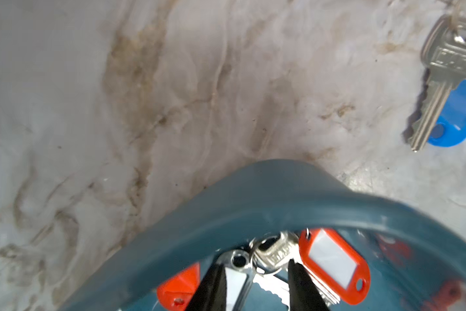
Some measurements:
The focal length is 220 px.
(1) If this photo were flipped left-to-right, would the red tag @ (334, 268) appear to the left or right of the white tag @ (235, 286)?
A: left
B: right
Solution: A
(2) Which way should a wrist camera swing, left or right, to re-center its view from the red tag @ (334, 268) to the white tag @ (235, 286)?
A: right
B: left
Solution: B
